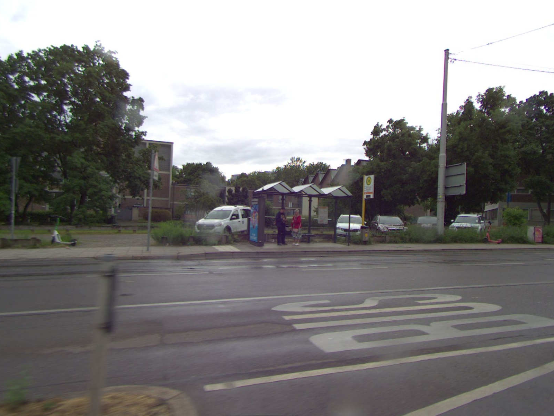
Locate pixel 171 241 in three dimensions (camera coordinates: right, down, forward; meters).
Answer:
(-4.65, 1.41, 14.82)

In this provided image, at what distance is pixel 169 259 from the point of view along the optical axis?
11.7 m

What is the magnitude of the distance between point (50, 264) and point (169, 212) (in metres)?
51.6

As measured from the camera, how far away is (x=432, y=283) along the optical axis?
797 centimetres

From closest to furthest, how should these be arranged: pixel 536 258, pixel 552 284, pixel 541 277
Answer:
pixel 552 284 < pixel 541 277 < pixel 536 258

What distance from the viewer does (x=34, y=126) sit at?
1151 inches

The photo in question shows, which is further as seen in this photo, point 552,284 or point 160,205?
point 160,205

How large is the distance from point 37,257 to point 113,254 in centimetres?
219

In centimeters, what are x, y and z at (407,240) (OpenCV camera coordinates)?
(705, 170, 1871)

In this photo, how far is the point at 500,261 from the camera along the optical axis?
1255cm

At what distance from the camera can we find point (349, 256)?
43.0ft

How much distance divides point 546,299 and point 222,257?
9.14 meters

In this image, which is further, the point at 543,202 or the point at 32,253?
the point at 543,202

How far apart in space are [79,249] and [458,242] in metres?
17.8

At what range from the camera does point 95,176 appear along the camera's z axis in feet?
99.0

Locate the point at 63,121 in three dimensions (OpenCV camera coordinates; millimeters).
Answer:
(-20330, -7935, 31808)

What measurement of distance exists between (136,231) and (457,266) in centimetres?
1904

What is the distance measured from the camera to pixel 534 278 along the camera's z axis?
8.92 m

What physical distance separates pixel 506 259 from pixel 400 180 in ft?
87.8

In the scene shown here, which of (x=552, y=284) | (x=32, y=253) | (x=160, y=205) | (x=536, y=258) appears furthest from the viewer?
(x=160, y=205)

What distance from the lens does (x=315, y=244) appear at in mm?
15481

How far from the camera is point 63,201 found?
2799 cm

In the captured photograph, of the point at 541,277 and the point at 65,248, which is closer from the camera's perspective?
the point at 541,277
